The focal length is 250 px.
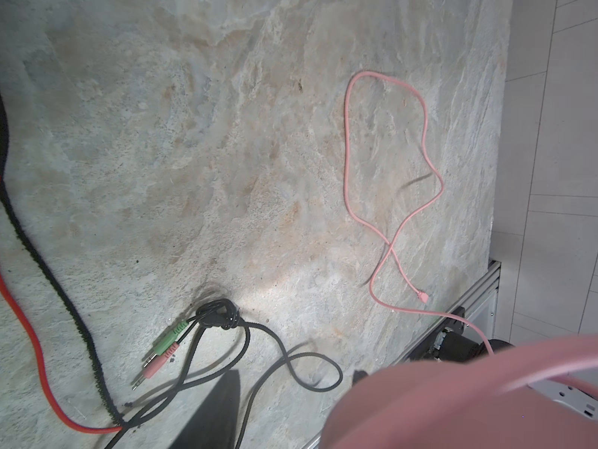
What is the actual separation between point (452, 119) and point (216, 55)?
0.400 m

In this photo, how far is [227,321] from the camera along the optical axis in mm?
237

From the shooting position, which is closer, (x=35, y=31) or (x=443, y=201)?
(x=35, y=31)

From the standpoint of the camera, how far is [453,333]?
1.692ft

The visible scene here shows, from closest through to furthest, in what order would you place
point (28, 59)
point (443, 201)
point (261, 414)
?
point (28, 59) → point (261, 414) → point (443, 201)

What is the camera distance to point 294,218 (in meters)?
0.282

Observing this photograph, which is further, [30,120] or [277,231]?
[277,231]

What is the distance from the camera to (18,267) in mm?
161

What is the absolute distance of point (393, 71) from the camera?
34.0cm

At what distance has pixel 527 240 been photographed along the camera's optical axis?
0.631 m

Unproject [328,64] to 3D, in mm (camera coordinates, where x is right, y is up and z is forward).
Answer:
(31, 160, 280)

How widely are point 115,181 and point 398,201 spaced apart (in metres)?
0.354

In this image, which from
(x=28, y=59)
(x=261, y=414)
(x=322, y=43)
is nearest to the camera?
(x=28, y=59)

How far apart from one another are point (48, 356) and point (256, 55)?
10.99 inches

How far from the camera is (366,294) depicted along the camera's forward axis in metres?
0.378

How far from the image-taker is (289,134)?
0.263 meters

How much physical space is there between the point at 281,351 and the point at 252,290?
82mm

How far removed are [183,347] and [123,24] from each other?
243mm

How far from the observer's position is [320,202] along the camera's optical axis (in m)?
0.300

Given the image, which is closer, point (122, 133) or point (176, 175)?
point (122, 133)

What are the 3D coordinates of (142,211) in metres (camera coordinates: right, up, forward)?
(-0.124, 0.009, 0.198)

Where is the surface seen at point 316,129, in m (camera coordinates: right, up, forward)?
(0.018, 0.097, 0.282)

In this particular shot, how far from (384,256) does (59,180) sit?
1.211 feet
